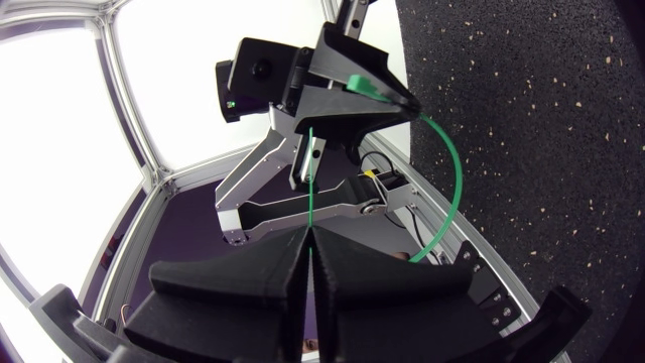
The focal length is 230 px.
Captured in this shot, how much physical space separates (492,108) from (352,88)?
242 millimetres

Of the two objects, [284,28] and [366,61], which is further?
[284,28]

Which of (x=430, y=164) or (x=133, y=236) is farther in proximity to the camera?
(x=133, y=236)

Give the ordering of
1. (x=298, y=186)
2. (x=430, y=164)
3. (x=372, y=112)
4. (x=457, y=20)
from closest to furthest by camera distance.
(x=372, y=112)
(x=298, y=186)
(x=457, y=20)
(x=430, y=164)

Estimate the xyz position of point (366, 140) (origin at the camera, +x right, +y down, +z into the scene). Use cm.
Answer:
(15.8, -8.7, 66.5)

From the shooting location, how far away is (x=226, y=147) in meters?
0.78

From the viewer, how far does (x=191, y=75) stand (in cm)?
62.8

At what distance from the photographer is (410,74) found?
1.176 feet

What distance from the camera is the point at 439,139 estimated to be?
0.34m

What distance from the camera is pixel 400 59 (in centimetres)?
39.1

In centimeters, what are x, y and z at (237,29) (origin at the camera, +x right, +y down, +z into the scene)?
(-23.7, -44.0, 59.3)

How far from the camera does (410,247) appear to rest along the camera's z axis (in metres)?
1.40

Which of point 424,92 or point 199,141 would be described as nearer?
point 424,92

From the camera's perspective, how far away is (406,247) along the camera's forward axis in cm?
141.3

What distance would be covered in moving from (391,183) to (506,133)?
282 millimetres

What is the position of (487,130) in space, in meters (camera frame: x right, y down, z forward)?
(0.219, -0.050, 0.224)

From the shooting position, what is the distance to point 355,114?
9.8cm

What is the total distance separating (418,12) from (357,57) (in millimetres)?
254

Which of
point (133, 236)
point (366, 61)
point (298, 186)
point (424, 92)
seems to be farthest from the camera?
point (133, 236)

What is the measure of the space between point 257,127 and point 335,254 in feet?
2.47

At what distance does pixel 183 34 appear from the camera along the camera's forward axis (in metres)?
0.56

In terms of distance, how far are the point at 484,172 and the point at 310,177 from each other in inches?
9.71

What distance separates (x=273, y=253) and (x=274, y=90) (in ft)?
0.43
